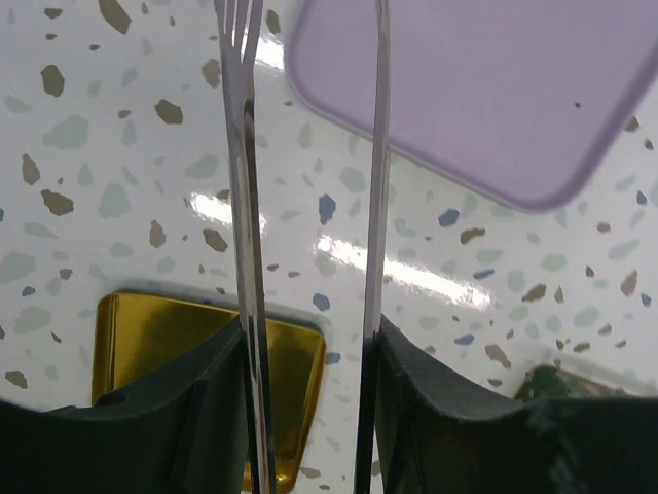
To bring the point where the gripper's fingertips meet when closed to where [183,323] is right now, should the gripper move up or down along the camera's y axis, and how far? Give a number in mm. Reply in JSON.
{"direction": "down", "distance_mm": 33}

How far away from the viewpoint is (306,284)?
1.005 ft

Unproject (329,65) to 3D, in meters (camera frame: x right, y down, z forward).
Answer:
(-0.004, -0.118, 0.255)

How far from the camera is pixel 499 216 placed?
0.956 ft

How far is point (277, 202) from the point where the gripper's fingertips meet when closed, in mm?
153

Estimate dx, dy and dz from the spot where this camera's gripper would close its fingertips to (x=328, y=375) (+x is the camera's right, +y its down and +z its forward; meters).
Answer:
(0.002, 0.079, 0.184)

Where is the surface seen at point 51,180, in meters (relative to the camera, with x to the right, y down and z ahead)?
(-0.199, -0.049, 0.278)

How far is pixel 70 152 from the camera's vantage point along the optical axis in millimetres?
272

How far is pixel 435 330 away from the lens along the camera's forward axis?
1.052 feet

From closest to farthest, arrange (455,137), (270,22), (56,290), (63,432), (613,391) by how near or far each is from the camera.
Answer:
(63,432)
(270,22)
(455,137)
(56,290)
(613,391)

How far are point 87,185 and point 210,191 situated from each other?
8.6 cm

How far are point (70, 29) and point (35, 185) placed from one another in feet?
0.354

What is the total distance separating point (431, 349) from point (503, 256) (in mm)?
93

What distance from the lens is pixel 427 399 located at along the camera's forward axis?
69mm

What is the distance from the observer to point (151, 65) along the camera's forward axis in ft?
0.839

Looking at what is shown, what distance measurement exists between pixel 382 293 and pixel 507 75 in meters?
0.173

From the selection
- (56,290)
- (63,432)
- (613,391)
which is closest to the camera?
(63,432)

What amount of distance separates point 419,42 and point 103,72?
0.204 metres

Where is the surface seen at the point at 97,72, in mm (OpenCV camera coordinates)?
(-154, -115, 257)

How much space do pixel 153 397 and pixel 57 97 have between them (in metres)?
0.274

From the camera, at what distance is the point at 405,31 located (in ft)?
0.819

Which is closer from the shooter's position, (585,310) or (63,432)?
(63,432)

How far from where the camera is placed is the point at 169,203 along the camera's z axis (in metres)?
0.285

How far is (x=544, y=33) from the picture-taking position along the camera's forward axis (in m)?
0.251

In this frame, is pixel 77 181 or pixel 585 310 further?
pixel 585 310

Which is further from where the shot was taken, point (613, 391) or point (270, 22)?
point (613, 391)

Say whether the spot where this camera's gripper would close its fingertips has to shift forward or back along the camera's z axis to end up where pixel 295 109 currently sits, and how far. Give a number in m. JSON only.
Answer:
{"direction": "forward", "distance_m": 0.118}
